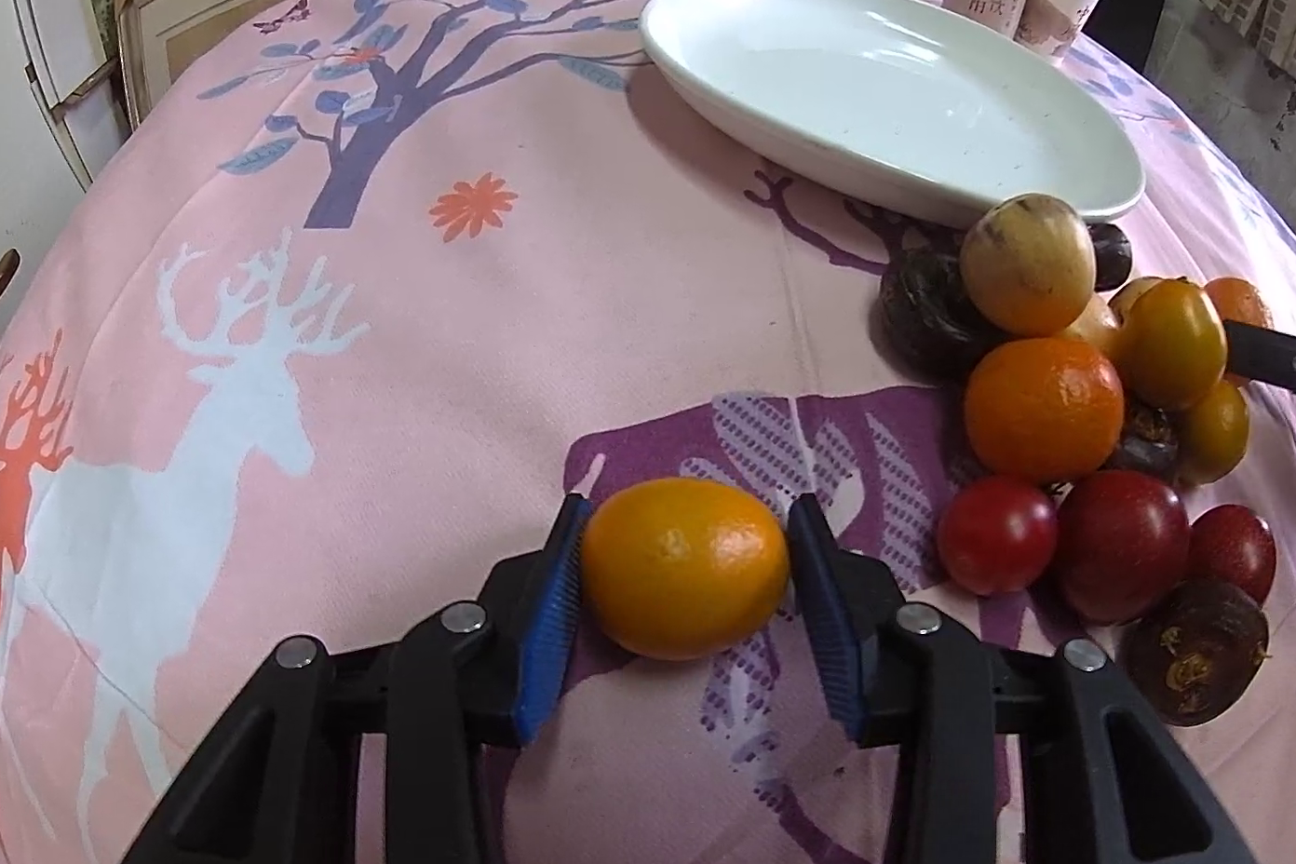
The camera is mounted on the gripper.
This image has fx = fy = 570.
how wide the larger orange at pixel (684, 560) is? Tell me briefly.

About 38 millimetres, judging by the image.

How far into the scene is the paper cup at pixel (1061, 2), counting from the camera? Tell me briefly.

Close to 309 millimetres.

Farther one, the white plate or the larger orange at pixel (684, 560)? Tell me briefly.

The white plate sits farther back.

